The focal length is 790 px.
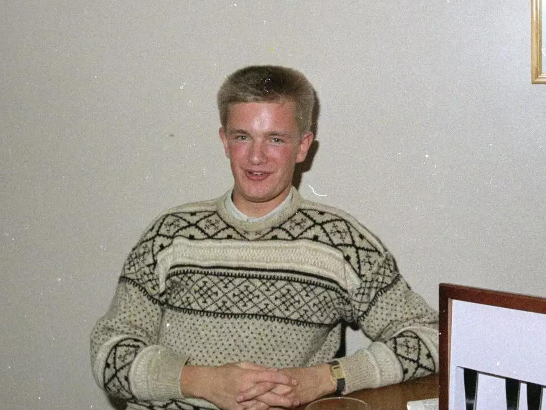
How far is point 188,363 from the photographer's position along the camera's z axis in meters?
1.68

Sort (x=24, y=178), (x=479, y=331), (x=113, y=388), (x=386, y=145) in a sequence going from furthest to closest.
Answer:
(x=24, y=178)
(x=386, y=145)
(x=113, y=388)
(x=479, y=331)

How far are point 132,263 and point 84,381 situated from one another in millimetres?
720

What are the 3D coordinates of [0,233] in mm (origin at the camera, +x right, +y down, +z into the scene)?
(-800, 83, 2375)

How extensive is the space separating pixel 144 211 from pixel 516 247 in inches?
39.2

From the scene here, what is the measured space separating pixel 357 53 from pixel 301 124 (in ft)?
0.95

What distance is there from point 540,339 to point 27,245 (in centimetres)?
181

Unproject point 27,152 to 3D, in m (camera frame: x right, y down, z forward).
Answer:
(-0.70, -0.15, 2.31)

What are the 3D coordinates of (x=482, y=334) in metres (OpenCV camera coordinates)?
(0.24, 0.15, 0.88)

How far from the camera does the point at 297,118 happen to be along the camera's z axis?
174cm

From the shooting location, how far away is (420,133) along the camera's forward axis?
190 centimetres

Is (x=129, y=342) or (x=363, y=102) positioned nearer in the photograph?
(x=129, y=342)

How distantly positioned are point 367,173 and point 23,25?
1.08 meters

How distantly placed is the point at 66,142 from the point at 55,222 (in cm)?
23

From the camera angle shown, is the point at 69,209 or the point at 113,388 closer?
the point at 113,388

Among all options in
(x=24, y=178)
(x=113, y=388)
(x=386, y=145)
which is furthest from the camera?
(x=24, y=178)

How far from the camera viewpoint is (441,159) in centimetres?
189

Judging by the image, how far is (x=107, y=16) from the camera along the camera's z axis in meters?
2.17

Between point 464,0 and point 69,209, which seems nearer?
point 464,0

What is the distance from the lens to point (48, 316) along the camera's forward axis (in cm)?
235

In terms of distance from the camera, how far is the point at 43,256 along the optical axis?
2.33m

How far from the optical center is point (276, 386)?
145cm

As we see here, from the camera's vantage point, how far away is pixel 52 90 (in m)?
2.26
